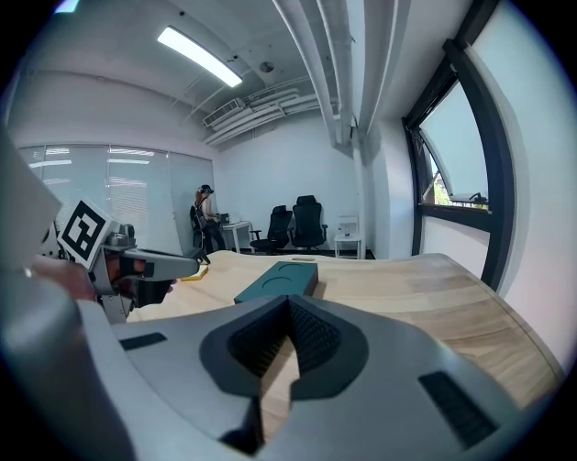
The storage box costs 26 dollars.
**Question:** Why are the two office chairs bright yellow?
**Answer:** They aren't yellow; they're black.

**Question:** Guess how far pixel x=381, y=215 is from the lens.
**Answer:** 155 cm

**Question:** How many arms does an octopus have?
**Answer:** An octopus has eight arms.

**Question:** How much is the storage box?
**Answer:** 26 dollars.

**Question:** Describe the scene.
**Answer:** A gripper reaches over a light wooden table with a dark teal box on it, and another gripper-like device with a black-and-white marker is on the left. Behind the table are two black office chairs and a person wearing a cap. There are glass panels on the left, an open window on the right and pipes along the ceiling.

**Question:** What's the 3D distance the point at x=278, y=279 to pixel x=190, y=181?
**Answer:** 319 cm

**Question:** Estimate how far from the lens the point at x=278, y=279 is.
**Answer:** 39 cm

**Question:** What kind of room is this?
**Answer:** It looks like an office or workroom with white walls and a wooden table.

